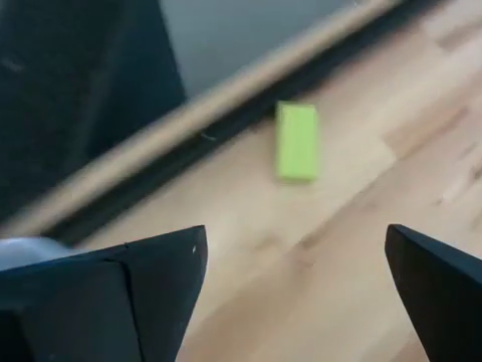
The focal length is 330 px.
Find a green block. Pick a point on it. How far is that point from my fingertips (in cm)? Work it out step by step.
Where the fingertips would meet: at (298, 241), depth ≈ 11.0 cm
Green block: at (296, 141), depth ≈ 26.3 cm
Forward = object depth − fingertip depth = 26.3 − 11.0 = 15.3 cm
Right of the fingertips ≈ 1.3 cm
Down from the fingertips ≈ -5.4 cm
Total distance = √(forward² + right² + down²) = √(15.3² + 1.3² + (-5.4)²) = 16.3 cm
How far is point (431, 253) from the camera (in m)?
0.082
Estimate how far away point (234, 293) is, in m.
0.230
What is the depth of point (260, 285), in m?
0.234
